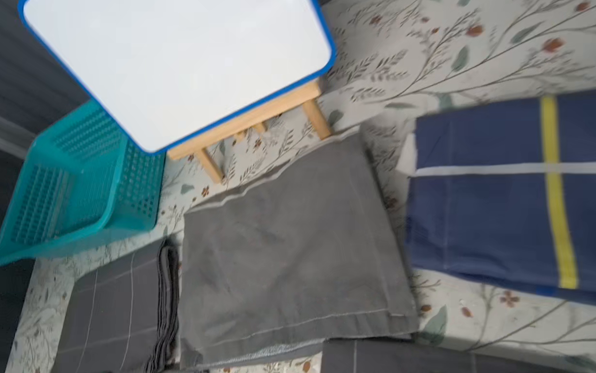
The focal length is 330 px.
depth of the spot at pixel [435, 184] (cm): 32.3
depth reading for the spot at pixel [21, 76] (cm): 61.0
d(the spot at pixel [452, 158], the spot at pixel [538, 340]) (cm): 15.5
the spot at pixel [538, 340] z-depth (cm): 26.5
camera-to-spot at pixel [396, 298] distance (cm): 29.9
